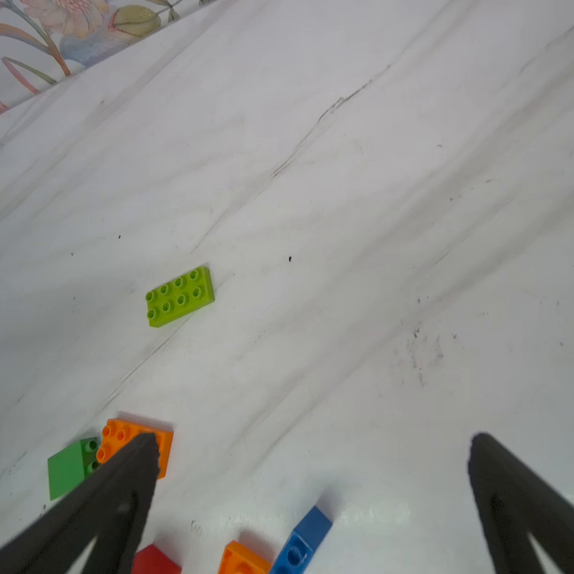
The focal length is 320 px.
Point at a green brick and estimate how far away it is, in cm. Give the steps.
Pixel: (184, 293)
Edge pixels: (147, 312), (211, 281)
Size in pixels = sqrt((211 - 147)**2 + (312 - 281)**2) = 71 px
Physical size ~ 6.4 cm
Distance from the camera = focal length * physical size / size in pixels = 320 * 6.4 / 71 = 28.8 cm
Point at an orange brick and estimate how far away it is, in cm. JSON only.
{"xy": [120, 431], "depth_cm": 26.3}
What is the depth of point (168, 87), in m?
0.393
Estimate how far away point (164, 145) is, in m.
0.365
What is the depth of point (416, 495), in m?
0.198
